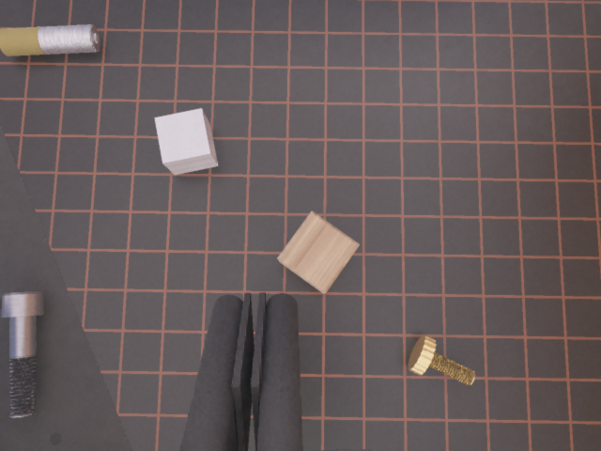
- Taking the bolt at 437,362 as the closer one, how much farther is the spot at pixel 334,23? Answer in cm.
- 4.0 cm more distance.
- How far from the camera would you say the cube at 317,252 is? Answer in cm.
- Roughly 24.1 cm from the viewpoint.
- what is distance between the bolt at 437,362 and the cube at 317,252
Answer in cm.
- Best guess: 8.0 cm.
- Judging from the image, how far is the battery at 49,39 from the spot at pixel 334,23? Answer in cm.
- Approximately 15.6 cm.
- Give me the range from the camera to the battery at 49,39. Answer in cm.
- Depth: 27.3 cm.
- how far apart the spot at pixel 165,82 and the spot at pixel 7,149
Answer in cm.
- About 9.4 cm, straight-line.
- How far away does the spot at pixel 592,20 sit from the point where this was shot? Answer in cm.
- Its depth is about 28.9 cm.
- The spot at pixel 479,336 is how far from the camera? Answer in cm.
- The camera is 26.3 cm from the spot at pixel 479,336.
